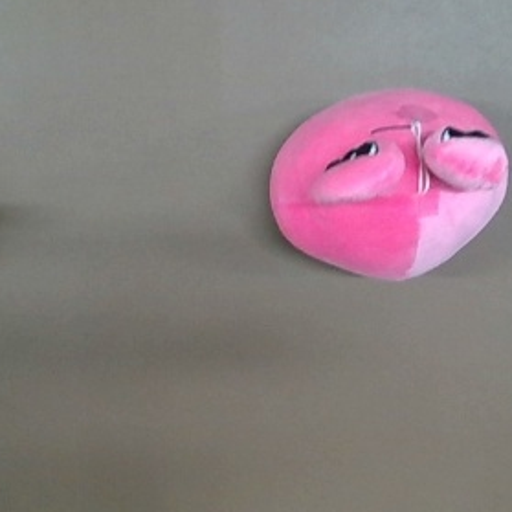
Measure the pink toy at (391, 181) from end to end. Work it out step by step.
Physical size ≈ 17.4 cm
Endpoints: (283, 145), (492, 215)
Size in the image = √((492 - 283)² + (215 - 145)²) = 220 px
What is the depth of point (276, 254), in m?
0.667
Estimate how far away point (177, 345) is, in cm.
69.3
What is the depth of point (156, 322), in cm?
68.9
